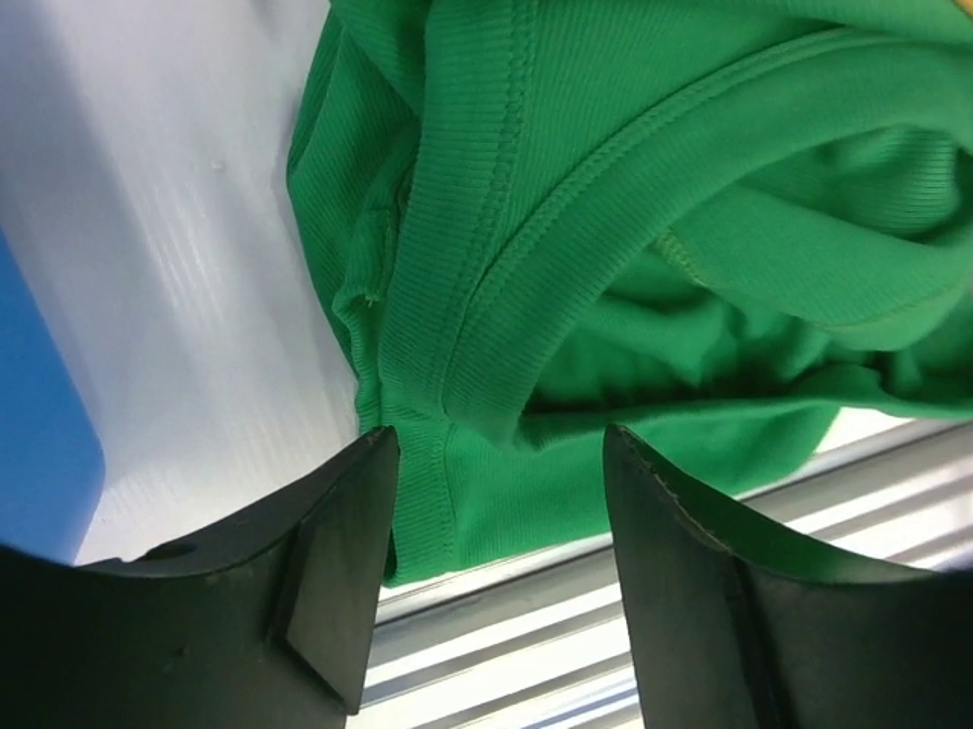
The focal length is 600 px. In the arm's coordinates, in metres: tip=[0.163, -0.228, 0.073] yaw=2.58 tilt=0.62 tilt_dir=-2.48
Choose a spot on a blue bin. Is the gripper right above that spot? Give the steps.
Blue bin: at (52, 463)
Going straight down, the gripper lands at: (494, 434)
Offset right in the image ~ -0.113 m
Offset up in the image ~ -0.005 m
Image right, in the arm's axes = (cos(yaw), sin(yaw)) = (cos(2.58), sin(2.58)) = (-0.846, 0.533)
Image up, in the arm's axes = (-sin(yaw), cos(yaw)) = (-0.533, -0.846)
Move = offset right * image right + offset up * image up = -0.113 * (-0.846, 0.533) + (-0.005) * (-0.533, -0.846) = (0.098, -0.056) m
Goal = tip + move = (0.163, -0.228) + (0.098, -0.056) = (0.261, -0.284) m
Distance to move = sqrt(0.098**2 + (-0.056)**2) = 0.113 m
Lined up (within 0.02 m)? 0.113 >= 0.02, so no
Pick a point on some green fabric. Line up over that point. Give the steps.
Green fabric: at (671, 219)
Going straight down, the gripper lands at: (494, 434)
Offset right in the image ~ 0.036 m
Offset up in the image ~ 0.055 m
Image right, in the arm's axes = (cos(yaw), sin(yaw)) = (cos(2.58), sin(2.58)) = (-0.846, 0.533)
Image up, in the arm's axes = (-sin(yaw), cos(yaw)) = (-0.533, -0.846)
Move = offset right * image right + offset up * image up = 0.036 * (-0.846, 0.533) + 0.055 * (-0.533, -0.846) = (-0.060, -0.027) m
Goal = tip + move = (0.163, -0.228) + (-0.060, -0.027) = (0.103, -0.255) m
Distance to move = sqrt((-0.060)**2 + (-0.027)**2) = 0.066 m
Lined up to begin with (within 0.02 m)? 0.066 >= 0.02, so no
